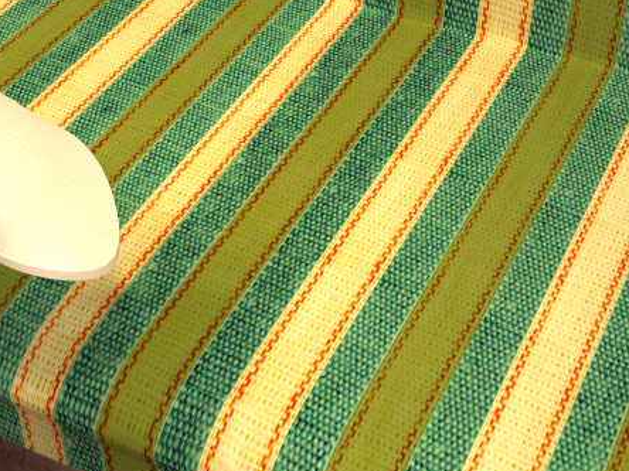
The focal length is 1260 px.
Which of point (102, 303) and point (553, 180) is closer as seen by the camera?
point (102, 303)

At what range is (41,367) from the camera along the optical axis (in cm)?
106

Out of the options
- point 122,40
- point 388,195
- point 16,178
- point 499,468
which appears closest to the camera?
point 16,178

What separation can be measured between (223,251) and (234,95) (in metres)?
0.24

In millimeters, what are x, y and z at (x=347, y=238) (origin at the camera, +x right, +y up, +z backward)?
(30, -2, -1152)

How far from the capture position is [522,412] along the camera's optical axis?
1002 mm

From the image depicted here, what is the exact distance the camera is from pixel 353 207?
1.19 metres

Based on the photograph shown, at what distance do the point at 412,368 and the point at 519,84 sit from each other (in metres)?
0.43

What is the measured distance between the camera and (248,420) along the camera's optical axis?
1.00 metres

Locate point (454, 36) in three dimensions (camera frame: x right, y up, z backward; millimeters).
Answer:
(156, 224, -1410)

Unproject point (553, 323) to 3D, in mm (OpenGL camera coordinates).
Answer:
(201, -74, -1075)

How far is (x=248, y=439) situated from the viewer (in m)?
1.00

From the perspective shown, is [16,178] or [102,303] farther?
[102,303]

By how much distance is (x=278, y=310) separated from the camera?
1.08 metres

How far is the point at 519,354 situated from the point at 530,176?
0.24 meters

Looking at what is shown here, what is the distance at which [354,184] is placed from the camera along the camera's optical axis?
1.21 meters

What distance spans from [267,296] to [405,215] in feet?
0.55

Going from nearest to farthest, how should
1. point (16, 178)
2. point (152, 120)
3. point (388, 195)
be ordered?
point (16, 178) → point (388, 195) → point (152, 120)

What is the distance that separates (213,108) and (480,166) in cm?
28

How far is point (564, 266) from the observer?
3.70 feet

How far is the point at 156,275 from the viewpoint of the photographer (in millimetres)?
1114

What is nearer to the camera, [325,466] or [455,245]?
[325,466]

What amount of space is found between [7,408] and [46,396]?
0.19 feet
